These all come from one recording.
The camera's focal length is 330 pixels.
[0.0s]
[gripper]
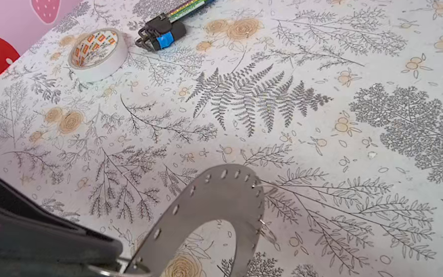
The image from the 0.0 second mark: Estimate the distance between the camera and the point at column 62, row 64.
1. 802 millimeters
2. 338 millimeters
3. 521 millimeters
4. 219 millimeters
3.
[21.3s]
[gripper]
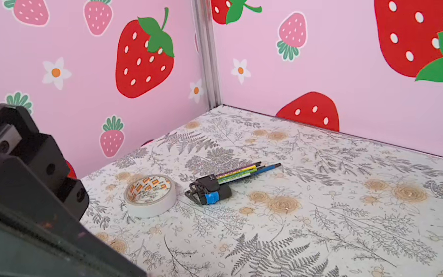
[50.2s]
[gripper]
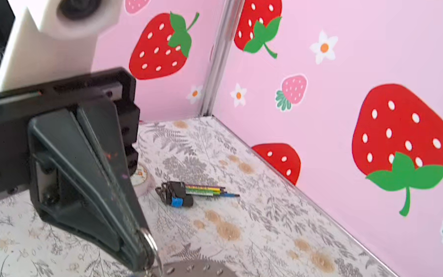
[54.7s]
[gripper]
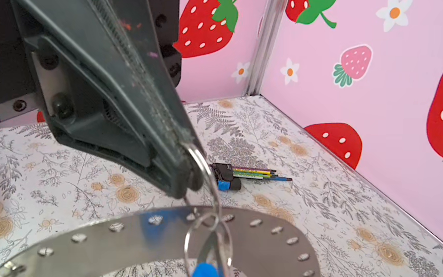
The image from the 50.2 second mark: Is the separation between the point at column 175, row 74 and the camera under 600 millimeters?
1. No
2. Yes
1.
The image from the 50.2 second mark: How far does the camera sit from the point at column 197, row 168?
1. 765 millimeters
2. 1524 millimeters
1.
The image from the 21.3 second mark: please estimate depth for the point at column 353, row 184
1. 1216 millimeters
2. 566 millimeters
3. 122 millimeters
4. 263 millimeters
2.
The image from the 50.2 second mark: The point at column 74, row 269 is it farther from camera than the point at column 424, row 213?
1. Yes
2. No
2.
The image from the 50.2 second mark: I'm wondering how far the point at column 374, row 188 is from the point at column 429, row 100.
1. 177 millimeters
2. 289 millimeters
1.
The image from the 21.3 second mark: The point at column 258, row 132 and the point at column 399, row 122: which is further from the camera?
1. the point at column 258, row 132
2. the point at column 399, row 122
1.
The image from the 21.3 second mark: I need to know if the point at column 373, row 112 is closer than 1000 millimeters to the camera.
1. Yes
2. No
1.
